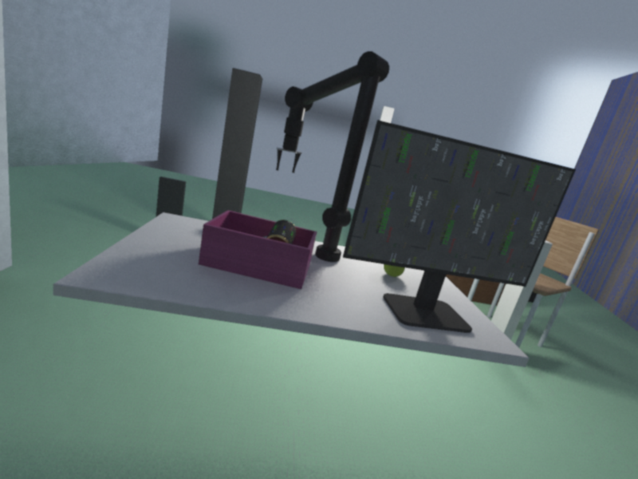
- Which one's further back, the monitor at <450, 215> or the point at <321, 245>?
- As for the monitor at <450, 215> and the point at <321, 245>, the farther away is the point at <321, 245>.
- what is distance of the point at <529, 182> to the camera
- The point at <529, 182> has a depth from the camera of 910 millimeters.
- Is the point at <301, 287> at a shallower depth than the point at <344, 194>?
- yep
